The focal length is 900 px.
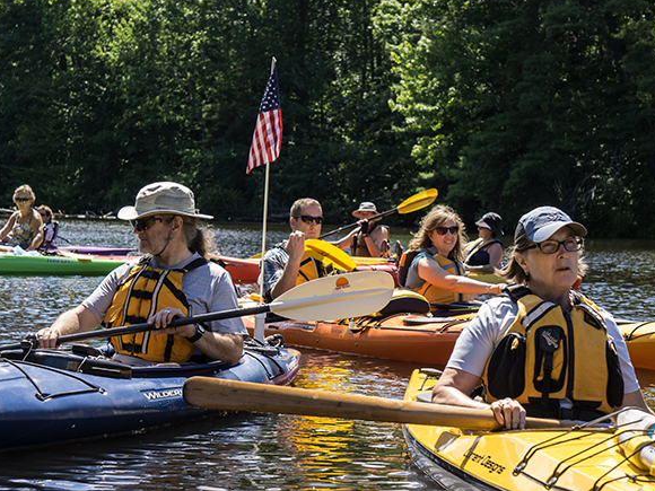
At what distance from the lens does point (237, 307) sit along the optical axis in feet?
15.4

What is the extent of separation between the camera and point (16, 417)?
4223 mm

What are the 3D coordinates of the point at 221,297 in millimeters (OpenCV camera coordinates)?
(-550, 271, 4703)

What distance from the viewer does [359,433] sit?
524 centimetres

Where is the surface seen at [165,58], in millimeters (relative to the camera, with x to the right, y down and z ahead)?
(-6755, -7813, 37656)

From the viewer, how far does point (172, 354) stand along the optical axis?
4908 millimetres

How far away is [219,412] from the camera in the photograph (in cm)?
540

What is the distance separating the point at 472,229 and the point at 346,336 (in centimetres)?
2232

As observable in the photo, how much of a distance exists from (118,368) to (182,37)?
34.4 metres

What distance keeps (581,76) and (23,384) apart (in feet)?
80.7

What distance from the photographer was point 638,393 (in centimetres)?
349

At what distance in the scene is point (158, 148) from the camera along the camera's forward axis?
129ft

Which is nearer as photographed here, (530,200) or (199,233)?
(199,233)

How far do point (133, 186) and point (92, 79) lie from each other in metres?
5.89

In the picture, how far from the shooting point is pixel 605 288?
43.6ft

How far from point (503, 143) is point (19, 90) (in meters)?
23.0

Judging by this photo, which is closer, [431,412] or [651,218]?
[431,412]

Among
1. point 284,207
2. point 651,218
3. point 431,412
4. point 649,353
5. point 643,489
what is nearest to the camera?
point 643,489

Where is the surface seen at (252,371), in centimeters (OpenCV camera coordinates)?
(-45, 75, 536)

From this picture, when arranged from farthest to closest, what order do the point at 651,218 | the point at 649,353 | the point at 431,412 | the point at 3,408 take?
the point at 651,218 → the point at 649,353 → the point at 3,408 → the point at 431,412

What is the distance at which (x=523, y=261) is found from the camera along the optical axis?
352 centimetres

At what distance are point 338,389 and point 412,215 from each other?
83.8 feet

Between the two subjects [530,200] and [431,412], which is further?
[530,200]
